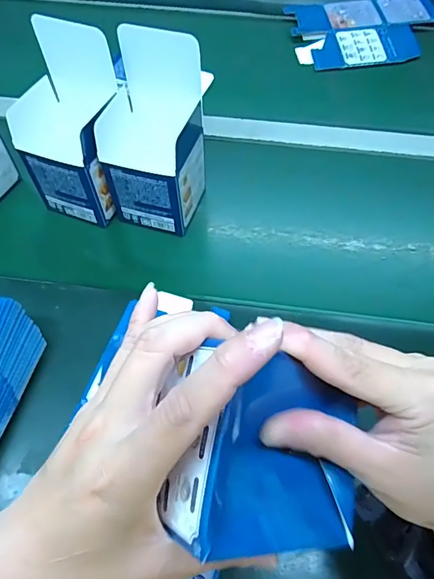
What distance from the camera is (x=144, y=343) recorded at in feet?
0.58

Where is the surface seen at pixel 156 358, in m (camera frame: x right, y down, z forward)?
(-0.024, 0.028, 0.175)

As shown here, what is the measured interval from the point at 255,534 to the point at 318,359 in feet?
0.24

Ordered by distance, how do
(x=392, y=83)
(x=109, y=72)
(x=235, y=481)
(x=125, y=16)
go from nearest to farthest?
(x=235, y=481) → (x=109, y=72) → (x=392, y=83) → (x=125, y=16)

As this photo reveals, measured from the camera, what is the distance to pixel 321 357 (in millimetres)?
184

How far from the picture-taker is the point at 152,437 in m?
0.15

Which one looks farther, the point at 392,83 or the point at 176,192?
the point at 392,83

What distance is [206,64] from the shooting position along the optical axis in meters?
0.63

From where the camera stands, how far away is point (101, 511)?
160 mm

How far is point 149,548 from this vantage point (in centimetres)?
17.1

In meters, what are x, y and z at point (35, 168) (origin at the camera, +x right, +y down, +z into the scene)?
(-0.189, -0.126, 0.455)

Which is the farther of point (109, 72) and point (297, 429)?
point (109, 72)

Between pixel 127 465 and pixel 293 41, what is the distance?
0.69 meters

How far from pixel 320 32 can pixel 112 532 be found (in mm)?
719

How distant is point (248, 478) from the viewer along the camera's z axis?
0.19 m

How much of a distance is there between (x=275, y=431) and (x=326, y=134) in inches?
18.69

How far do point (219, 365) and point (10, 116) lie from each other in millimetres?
394

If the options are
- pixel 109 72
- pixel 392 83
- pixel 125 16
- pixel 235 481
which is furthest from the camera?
pixel 125 16

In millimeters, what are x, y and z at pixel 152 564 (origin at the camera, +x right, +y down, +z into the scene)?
(-25, 108, 172)

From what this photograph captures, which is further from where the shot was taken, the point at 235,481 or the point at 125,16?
the point at 125,16

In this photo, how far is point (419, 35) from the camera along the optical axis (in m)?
0.64

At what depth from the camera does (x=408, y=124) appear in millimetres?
576

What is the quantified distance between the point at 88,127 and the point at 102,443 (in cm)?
33.4
